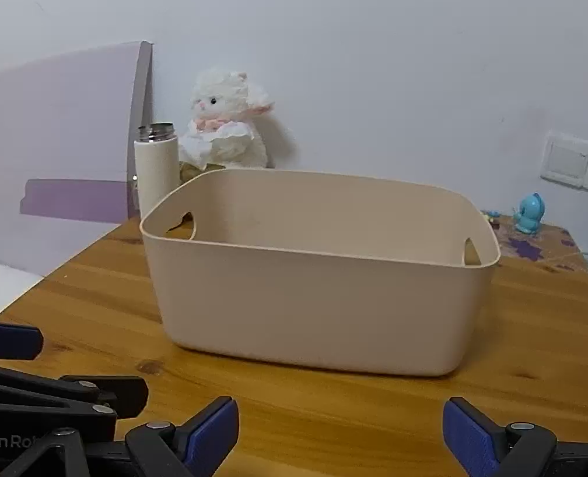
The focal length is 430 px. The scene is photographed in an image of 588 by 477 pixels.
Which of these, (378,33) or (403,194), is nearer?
(403,194)

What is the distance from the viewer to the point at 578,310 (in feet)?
1.495

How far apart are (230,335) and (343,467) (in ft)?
0.471

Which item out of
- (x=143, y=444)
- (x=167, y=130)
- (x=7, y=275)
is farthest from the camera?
(x=7, y=275)

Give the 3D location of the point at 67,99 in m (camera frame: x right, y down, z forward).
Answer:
(-0.514, -0.327, 0.858)

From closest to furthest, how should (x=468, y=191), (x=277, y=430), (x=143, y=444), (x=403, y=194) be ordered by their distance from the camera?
(x=143, y=444), (x=277, y=430), (x=403, y=194), (x=468, y=191)

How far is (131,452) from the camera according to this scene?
0.079 metres

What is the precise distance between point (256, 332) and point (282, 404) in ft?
0.201

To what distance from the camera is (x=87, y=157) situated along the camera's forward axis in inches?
34.12

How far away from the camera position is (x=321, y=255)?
11.83 inches

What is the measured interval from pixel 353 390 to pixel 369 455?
69mm

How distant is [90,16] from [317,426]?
98.8 centimetres

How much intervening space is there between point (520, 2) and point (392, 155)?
378mm

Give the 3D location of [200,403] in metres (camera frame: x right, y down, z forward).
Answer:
(-0.078, 0.129, 0.326)

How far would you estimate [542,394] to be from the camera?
12.82 inches

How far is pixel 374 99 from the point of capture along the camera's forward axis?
2.467ft

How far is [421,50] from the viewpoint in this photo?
69.0cm

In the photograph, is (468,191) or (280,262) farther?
(468,191)

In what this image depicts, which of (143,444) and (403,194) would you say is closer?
(143,444)

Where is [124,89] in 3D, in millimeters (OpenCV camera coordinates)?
(-351, -313, 816)

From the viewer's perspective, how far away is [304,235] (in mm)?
515

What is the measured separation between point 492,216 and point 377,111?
27.7 centimetres

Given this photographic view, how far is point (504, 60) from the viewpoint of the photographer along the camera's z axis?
0.649 metres
